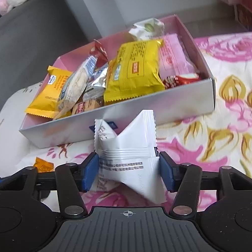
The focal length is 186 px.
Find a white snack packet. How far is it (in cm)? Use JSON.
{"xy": [128, 148], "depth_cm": 12.5}
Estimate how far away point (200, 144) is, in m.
0.170
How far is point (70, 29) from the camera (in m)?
0.946
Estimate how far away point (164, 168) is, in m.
0.112
